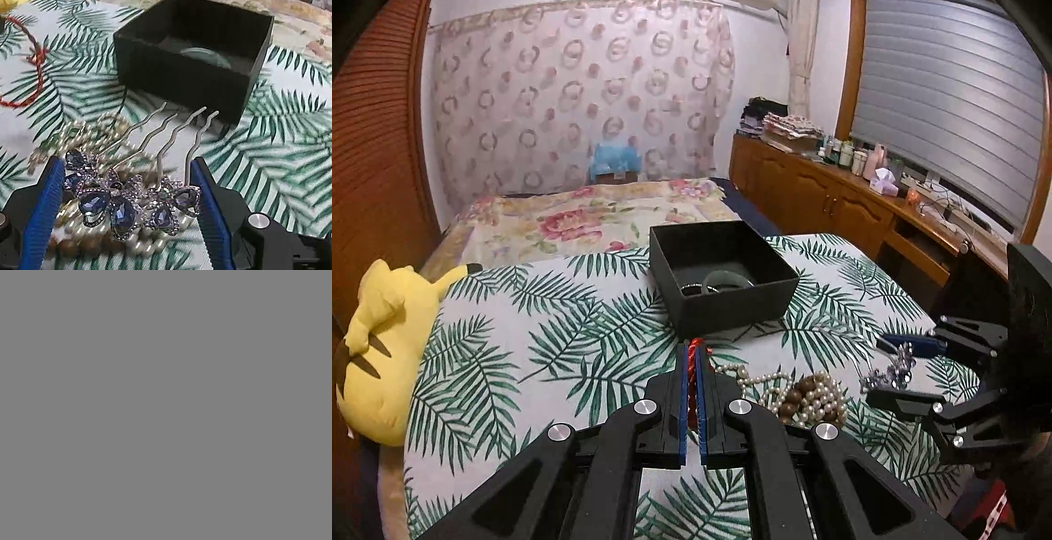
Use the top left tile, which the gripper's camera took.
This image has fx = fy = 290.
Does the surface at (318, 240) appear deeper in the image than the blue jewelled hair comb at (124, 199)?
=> No.
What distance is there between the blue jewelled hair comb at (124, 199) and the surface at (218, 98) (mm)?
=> It's about 156 mm.
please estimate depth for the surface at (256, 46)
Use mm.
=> The surface at (256, 46) sits about 313 mm away.
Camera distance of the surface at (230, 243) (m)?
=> It's about 0.078 m away.
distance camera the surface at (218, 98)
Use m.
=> That's 0.242 m.
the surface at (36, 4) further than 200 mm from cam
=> Yes.
